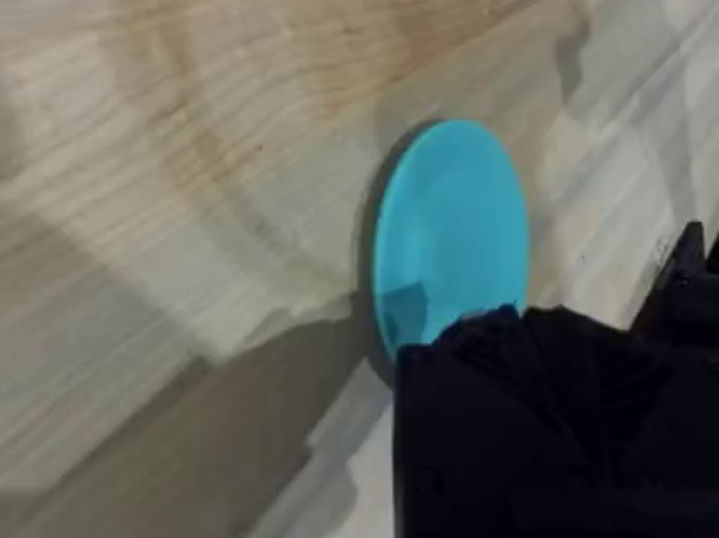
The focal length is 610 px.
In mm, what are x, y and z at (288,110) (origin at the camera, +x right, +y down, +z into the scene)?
(-22, -49, 189)

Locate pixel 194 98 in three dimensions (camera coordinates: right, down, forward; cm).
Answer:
(-4.4, -4.5, 16.5)

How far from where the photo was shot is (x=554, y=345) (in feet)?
0.56

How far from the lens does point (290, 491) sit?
198 mm

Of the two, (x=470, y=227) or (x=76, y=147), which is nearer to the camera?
(x=76, y=147)

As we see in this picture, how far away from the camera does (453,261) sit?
255 mm

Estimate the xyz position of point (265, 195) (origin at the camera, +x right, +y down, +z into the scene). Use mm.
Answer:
(-28, -22, 184)

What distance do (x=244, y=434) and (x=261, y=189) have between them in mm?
73

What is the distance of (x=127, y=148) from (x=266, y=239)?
49mm

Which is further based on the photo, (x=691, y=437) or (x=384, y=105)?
(x=384, y=105)

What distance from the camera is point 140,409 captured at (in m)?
0.16

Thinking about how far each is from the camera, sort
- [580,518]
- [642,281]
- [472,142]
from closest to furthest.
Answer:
[580,518]
[472,142]
[642,281]

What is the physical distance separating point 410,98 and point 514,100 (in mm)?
84

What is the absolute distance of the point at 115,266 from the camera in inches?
5.93

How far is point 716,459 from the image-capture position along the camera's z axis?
0.425 ft

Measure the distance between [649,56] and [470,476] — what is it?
16.38 inches

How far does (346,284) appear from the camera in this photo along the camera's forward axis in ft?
0.70

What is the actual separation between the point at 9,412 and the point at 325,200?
0.11 meters

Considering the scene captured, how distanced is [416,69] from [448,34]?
2.8cm

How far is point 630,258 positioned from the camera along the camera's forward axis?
0.44m

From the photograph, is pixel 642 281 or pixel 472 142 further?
pixel 642 281

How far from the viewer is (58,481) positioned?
14.2 centimetres

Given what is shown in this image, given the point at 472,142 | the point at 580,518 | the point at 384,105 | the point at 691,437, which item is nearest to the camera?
the point at 580,518
